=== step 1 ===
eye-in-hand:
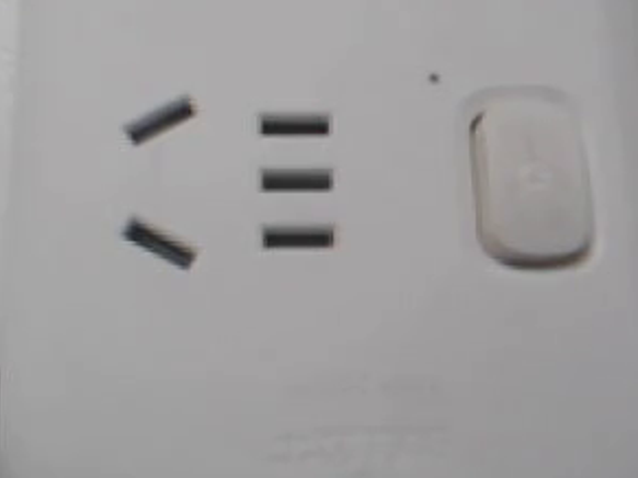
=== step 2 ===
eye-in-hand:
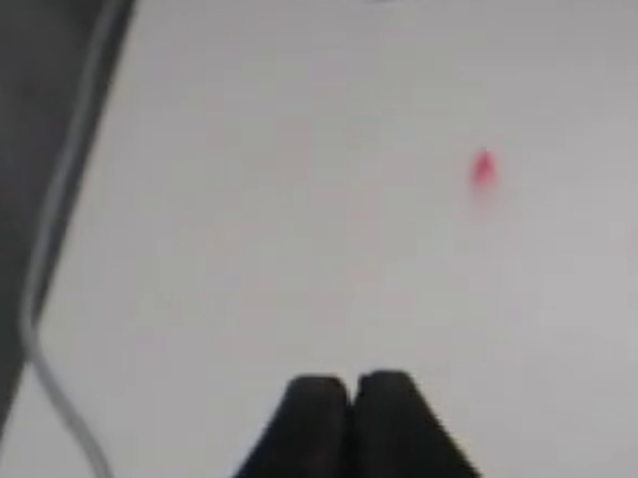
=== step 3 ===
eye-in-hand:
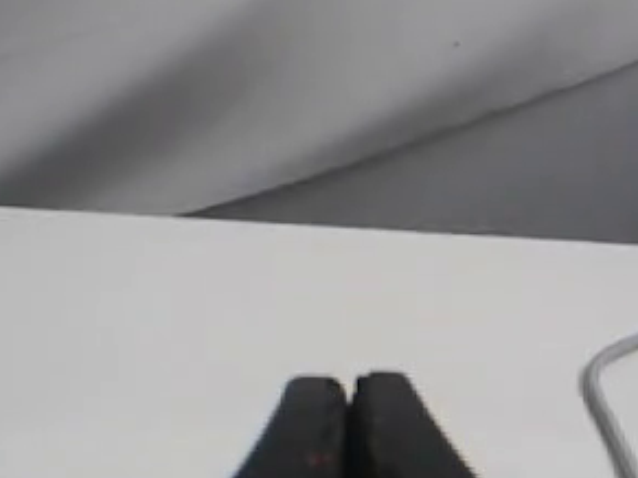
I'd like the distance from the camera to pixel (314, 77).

34.9 inches or so.

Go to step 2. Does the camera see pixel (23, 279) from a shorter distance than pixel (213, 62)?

no

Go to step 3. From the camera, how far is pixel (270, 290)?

Approximately 24.3 inches.

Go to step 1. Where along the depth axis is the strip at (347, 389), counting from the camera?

It's roughly 4.1 inches from the lens.

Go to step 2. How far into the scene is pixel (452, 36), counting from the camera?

I'd say 21.5 inches.

